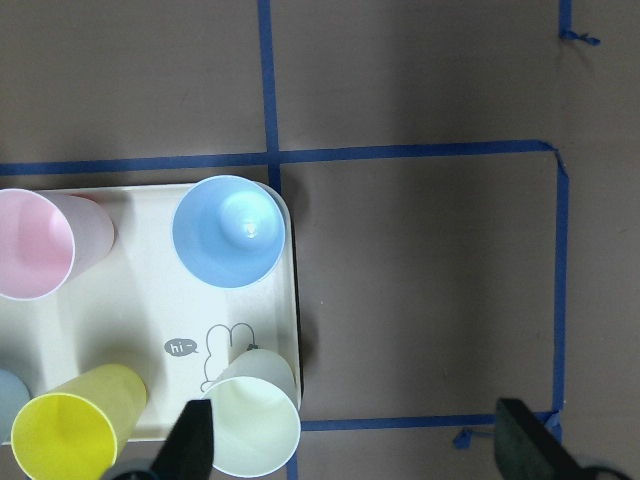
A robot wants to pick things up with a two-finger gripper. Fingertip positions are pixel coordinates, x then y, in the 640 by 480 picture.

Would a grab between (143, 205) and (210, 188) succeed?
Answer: No

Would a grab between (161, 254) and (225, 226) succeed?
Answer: Yes

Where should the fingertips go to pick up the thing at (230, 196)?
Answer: [[202, 176], [263, 281]]

